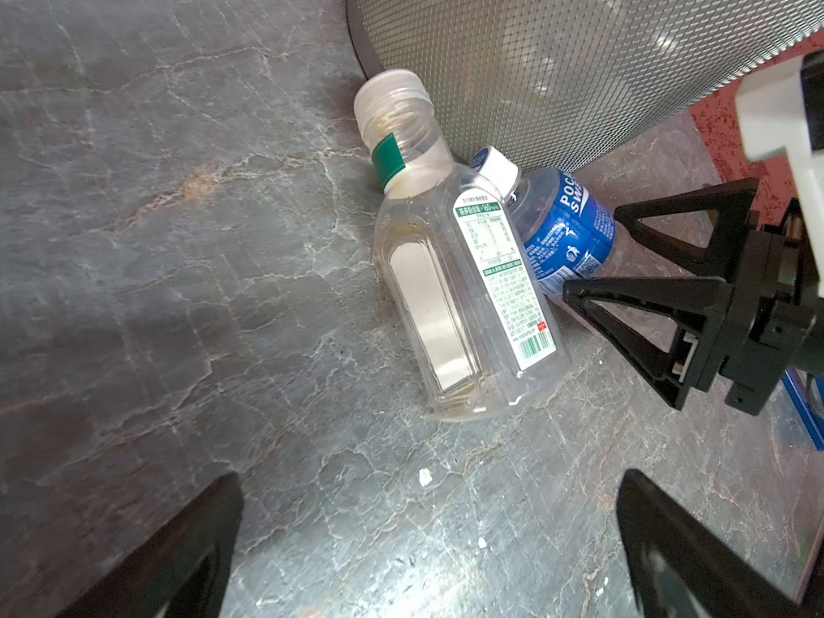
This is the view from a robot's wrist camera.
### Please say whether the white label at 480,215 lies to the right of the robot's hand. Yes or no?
yes

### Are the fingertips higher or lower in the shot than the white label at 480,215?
lower

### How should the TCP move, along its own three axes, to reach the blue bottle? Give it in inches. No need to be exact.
right 3 inches; up 1 inch; forward 5 inches

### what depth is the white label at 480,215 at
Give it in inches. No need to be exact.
7 inches

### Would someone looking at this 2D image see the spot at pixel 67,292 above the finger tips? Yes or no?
yes

